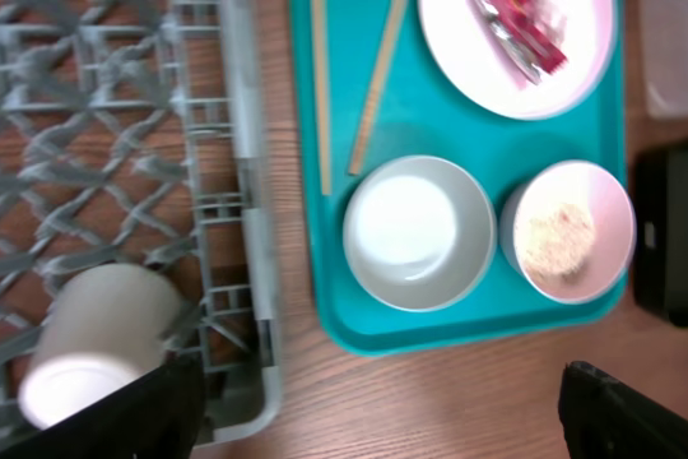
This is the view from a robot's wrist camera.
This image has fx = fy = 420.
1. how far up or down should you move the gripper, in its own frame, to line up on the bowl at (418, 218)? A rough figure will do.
down: 8 cm
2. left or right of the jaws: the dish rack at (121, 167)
left
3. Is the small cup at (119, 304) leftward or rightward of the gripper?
left
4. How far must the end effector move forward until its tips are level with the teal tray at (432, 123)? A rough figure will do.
30 cm
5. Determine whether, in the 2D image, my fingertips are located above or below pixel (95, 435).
above
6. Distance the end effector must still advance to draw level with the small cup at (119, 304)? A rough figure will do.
13 cm
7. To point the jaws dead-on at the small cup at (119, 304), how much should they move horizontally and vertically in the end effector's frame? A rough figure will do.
left: 16 cm / down: 8 cm
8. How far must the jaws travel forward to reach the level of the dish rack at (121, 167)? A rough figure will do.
22 cm
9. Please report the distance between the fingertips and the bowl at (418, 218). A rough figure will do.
27 cm
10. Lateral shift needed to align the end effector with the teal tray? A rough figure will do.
right: 4 cm
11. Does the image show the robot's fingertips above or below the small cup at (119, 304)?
below
